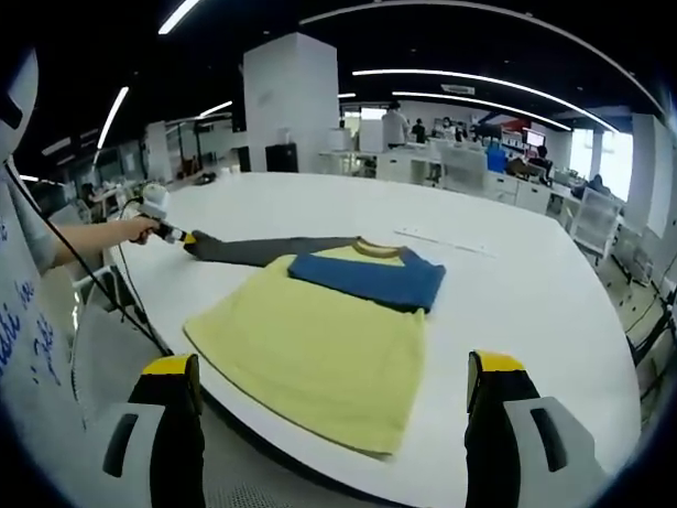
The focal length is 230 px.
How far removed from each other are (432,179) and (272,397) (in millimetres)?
2818

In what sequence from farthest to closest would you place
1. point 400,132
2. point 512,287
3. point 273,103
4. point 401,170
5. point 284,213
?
point 400,132, point 273,103, point 401,170, point 284,213, point 512,287

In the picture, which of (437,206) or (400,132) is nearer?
(437,206)

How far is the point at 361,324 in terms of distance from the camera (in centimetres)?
35.0

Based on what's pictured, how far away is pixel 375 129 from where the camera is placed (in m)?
2.316

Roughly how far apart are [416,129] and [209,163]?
564.4 cm

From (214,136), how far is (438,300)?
6.816 m

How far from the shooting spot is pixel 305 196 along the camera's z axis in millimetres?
957

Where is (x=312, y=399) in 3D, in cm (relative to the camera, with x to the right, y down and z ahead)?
(-3.1, 17.5, 24.0)

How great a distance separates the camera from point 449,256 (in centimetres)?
52.1

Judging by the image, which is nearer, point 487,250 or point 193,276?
point 193,276

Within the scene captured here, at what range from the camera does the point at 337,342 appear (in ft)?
1.051

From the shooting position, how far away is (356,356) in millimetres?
296

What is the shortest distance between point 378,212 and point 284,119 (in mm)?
2640

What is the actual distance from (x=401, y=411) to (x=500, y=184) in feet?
7.740

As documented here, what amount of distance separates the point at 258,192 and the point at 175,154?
19.958 feet

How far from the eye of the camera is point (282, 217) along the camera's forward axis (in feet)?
2.473

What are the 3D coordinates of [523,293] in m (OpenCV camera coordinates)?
(0.397, 0.084, 0.378)

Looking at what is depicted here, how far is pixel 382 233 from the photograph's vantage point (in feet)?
2.081

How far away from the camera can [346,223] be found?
2.297 feet

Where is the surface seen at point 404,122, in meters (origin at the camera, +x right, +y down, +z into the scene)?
(1.286, -2.530, 3.860)

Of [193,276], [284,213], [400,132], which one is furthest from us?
[400,132]

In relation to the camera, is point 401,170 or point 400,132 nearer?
point 401,170
